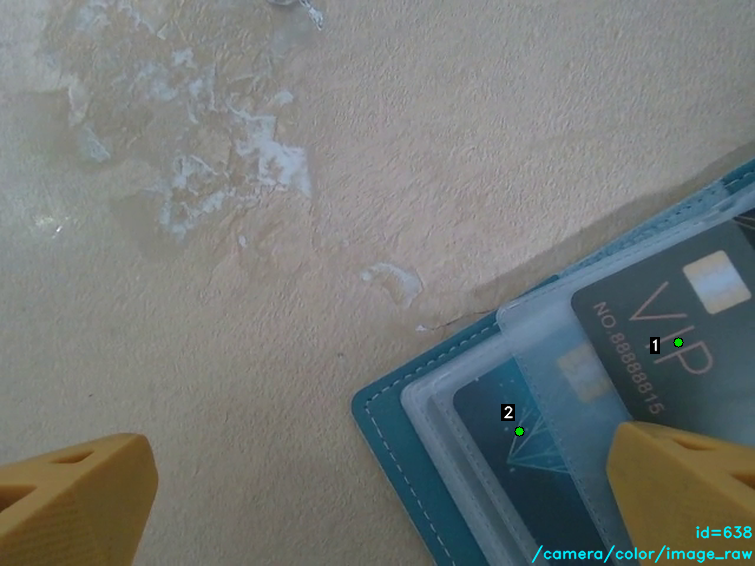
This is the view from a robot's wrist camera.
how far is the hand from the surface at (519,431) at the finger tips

About 3.1 centimetres straight-line.

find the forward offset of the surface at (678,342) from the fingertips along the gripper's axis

0.9 centimetres or so.

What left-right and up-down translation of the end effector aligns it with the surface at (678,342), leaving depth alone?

It needs 6.2 centimetres to the right and 1.9 centimetres up.

